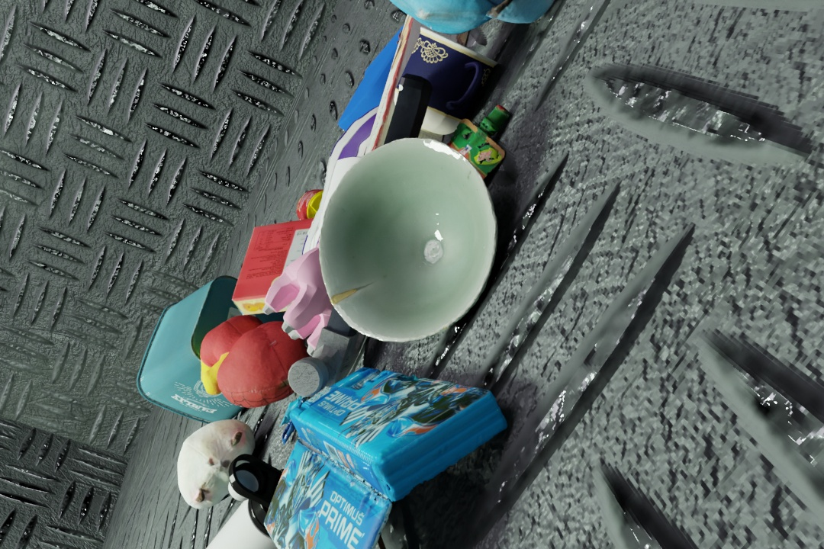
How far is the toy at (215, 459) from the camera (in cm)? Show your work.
Edge pixels: (238, 419), (189, 506)
Real size across the view ≈ 14.7 cm
Apparent size = √((238 - 189)² + (506 - 419)²) = 100 px
Focal length ≈ 700 px
Distance from the camera = focal length × real size / apparent size = 700 × 14.7 / 100 = 102.9 cm
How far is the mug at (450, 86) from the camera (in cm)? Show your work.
Edge pixels: (463, 45), (421, 130)
Real size across the view ≈ 9.6 cm
Apparent size = √((463 - 421)² + (130 - 45)²) = 95 px
Distance from the camera = focal length × real size / apparent size = 700 × 9.6 / 95 = 70.7 cm
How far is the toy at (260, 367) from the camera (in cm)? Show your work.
Edge pixels: (199, 355), (307, 354)
Real size across the view ≈ 14.6 cm
Apparent size = √((307 - 199)² + (355 - 354)²) = 108 px
Distance from the camera = focal length × real size / apparent size = 700 × 14.6 / 108 = 94.6 cm
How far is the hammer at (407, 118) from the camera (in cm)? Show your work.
Edge pixels: (428, 80), (306, 398)
Real size across the view ≈ 33.3 cm
Apparent size = √((428 - 306)² + (398 - 80)²) = 341 px
Distance from the camera = focal length × real size / apparent size = 700 × 33.3 / 341 = 68.4 cm
